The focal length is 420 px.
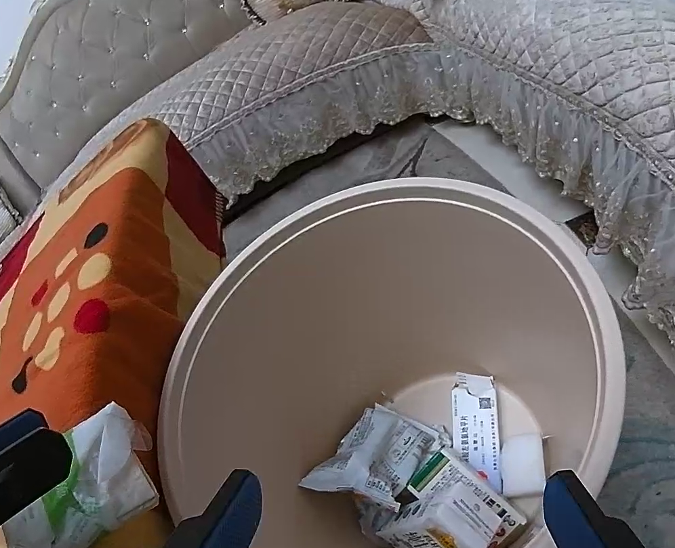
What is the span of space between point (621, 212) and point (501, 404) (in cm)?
32.4

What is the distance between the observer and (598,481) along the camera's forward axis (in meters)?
0.119

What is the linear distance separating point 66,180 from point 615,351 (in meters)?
1.444

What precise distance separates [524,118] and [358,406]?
1.950 feet

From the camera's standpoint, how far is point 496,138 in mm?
935

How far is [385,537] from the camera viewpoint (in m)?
0.292

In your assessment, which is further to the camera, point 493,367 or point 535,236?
point 493,367

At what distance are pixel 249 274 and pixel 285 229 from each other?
4.1cm

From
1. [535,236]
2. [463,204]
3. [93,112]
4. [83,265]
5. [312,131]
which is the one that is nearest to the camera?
[535,236]

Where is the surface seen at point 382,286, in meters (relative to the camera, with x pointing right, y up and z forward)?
(0.036, -0.010, 0.332)

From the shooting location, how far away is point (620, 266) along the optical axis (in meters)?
0.567

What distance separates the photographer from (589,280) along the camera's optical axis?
0.564 feet

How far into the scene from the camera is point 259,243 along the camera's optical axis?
0.295m

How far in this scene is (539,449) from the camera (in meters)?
0.322

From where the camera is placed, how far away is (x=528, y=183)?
0.802 meters

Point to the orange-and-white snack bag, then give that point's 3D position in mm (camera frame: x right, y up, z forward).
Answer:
[371, 448], at (27, -144, 325)

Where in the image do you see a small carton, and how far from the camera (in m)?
(446, 508), 0.266 m

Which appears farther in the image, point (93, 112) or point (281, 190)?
point (93, 112)

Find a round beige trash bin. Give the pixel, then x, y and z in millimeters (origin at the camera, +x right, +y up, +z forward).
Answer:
[202,360], at (-94, -55, 273)

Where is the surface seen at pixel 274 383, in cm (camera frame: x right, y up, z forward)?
(-5.1, -8.6, 32.5)
